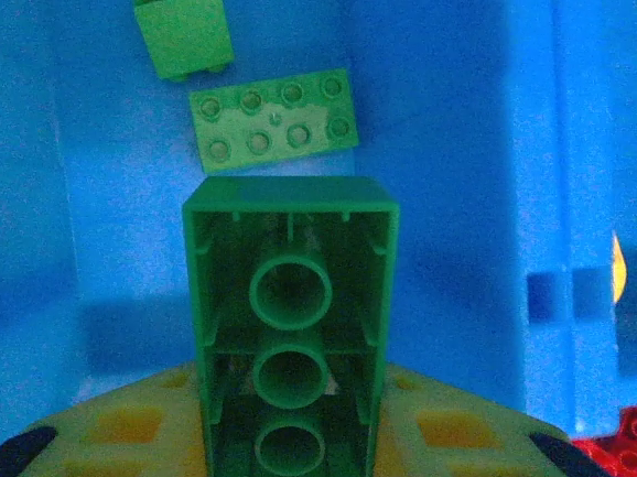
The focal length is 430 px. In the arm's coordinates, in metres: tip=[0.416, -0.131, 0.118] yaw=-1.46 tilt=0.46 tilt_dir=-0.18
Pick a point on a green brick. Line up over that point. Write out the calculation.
Green brick: at (290, 329)
Where the gripper would land: (290, 386)
Gap right in the picture ≈ -0.002 m
Gap up in the picture ≈ 0.018 m
Picture right, in the arm's axes = (cos(yaw), sin(yaw)) = (cos(-1.46), sin(-1.46)) = (0.111, -0.994)
Picture up, in the arm's axes = (-sin(yaw), cos(yaw)) = (0.994, 0.111)
Move = gap right × picture right + gap up × picture up = -0.002 × (0.111, -0.994) + 0.018 × (0.994, 0.111) = (0.018, 0.004) m
Target = tip + move = (0.416, -0.131) + (0.018, 0.004) = (0.434, -0.127) m
Distance to move = √(0.018² + 0.004²) = 0.018 m
Lined up to begin with (within 0.02 m)? 0.018 < 0.02, so yes
